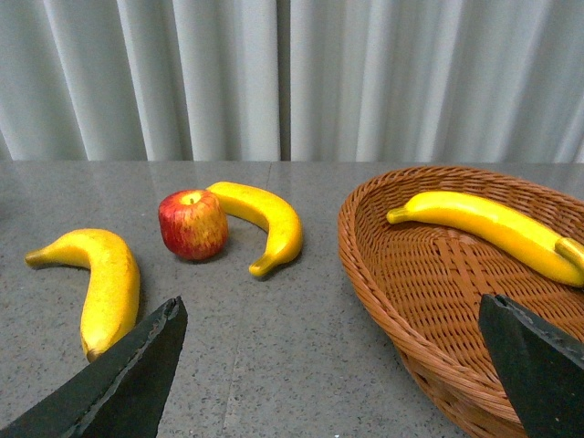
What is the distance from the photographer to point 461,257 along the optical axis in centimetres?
36.7

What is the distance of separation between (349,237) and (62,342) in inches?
9.73

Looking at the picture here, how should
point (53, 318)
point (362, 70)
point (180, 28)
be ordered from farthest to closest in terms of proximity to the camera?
point (362, 70), point (180, 28), point (53, 318)

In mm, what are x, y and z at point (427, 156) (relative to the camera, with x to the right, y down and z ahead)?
(247, -123, 664)

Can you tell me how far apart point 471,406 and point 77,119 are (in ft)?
2.252

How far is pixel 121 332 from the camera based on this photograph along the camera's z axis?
259 millimetres

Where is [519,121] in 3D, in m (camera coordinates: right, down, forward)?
(0.405, -0.182, 0.643)

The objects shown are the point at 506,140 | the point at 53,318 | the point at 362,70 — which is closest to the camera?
the point at 53,318

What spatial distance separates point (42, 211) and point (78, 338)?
0.268 metres

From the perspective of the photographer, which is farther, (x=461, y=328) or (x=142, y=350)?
(x=461, y=328)

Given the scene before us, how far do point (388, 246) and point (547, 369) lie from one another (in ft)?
1.021

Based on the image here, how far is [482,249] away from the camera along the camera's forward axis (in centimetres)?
38.0

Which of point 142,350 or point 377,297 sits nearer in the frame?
point 142,350

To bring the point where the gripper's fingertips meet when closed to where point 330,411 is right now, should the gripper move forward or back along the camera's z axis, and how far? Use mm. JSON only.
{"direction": "forward", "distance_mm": 138}

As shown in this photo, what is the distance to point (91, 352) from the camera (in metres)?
0.241

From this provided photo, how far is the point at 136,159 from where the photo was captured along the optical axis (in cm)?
68.8

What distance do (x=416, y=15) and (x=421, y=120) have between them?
0.169 metres

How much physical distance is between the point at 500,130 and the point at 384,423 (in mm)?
597

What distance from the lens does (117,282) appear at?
29.4 centimetres

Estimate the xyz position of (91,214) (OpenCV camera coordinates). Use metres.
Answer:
(-0.262, -0.011, 0.471)

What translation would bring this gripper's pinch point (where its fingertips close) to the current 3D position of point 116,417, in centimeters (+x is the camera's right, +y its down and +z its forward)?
(-4.1, 1.4, -3.2)

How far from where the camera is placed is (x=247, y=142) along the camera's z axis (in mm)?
661

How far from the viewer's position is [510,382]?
3.29 inches

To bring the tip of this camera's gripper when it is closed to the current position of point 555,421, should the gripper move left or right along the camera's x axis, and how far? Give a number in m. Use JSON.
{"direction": "right", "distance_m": 0.044}

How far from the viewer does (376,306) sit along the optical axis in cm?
22.9

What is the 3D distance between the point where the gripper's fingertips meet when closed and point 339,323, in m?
0.216

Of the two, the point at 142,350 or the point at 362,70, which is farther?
the point at 362,70
